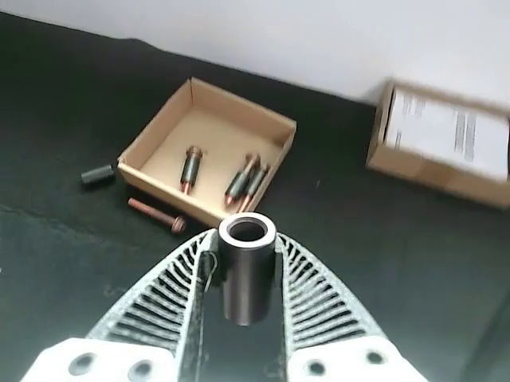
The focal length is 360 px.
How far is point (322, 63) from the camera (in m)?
0.505
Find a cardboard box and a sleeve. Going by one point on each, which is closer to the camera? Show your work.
Cardboard box: at (219, 139), depth ≈ 48.5 cm
Sleeve: at (248, 278), depth ≈ 12.4 cm
Comparison: 12.4 < 48.5
Closer to the camera: sleeve
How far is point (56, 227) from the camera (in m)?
0.414
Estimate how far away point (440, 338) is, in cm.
37.4
